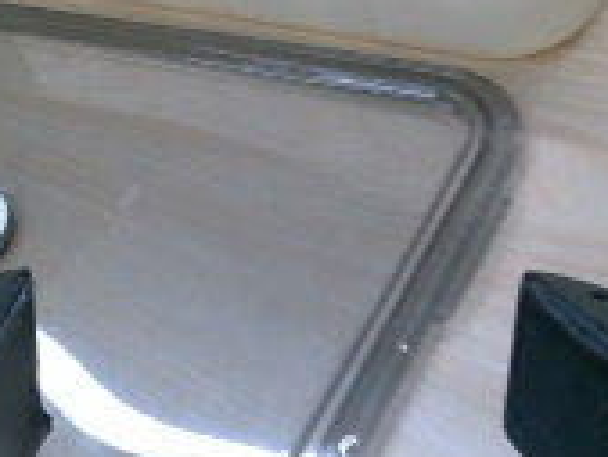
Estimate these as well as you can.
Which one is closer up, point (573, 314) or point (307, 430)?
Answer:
point (573, 314)
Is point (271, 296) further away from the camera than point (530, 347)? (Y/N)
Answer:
Y
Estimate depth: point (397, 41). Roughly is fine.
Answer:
24 cm
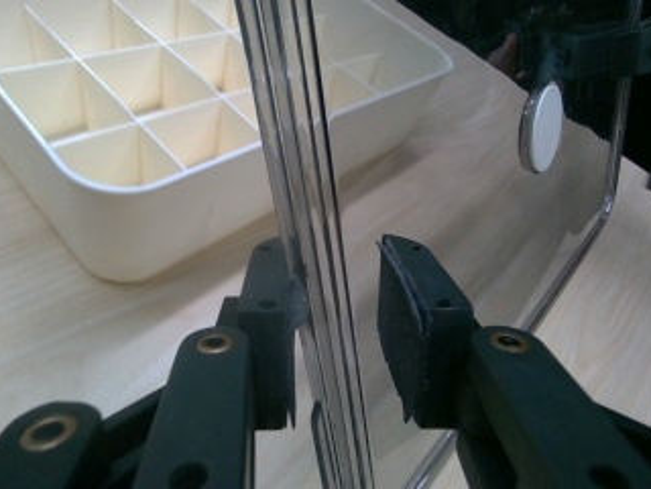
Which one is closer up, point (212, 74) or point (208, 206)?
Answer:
point (208, 206)
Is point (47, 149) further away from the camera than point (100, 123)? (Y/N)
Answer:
N
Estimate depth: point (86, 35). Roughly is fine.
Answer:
30 cm
